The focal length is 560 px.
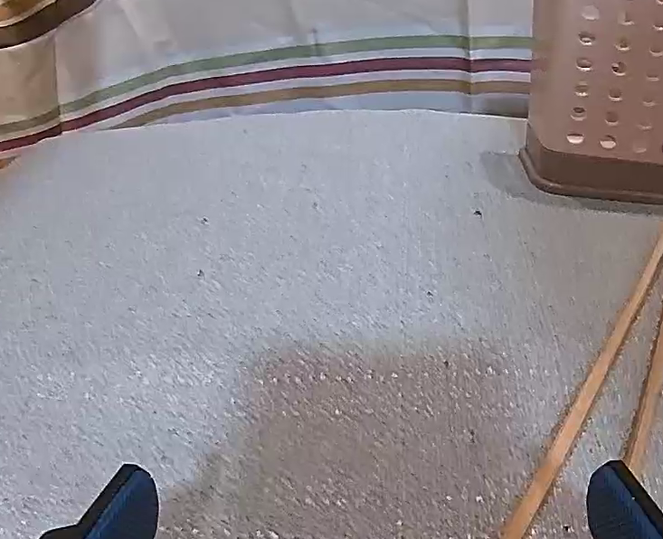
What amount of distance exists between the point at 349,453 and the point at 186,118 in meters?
0.47

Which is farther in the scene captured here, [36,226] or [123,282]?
[36,226]

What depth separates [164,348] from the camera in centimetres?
21.3

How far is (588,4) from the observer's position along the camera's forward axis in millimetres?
235

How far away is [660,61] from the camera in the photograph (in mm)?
241

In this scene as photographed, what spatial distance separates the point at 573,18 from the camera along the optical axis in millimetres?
243

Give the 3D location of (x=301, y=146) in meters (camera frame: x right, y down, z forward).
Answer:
(-0.020, -0.081, 0.364)

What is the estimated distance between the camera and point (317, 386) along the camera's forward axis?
0.19m

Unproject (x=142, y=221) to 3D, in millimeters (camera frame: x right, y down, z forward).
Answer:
(-107, -29, 304)

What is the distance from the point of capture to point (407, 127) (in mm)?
375

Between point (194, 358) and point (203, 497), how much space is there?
6.3 cm

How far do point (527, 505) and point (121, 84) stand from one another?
1.765 ft

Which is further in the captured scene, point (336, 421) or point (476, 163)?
point (476, 163)

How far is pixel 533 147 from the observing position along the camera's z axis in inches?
12.15

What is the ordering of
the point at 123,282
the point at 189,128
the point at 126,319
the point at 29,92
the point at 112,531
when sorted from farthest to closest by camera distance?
the point at 29,92 > the point at 189,128 > the point at 123,282 > the point at 126,319 > the point at 112,531

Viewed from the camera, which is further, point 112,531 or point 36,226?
point 36,226

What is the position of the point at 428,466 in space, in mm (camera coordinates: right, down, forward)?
(29, 59, 159)

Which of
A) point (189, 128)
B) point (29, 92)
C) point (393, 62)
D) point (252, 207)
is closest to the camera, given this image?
point (252, 207)

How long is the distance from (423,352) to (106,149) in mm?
327

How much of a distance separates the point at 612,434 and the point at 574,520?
3.7cm

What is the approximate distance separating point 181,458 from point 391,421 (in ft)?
0.23

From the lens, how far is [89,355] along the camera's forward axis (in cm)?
21.3

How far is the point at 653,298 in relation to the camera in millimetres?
213
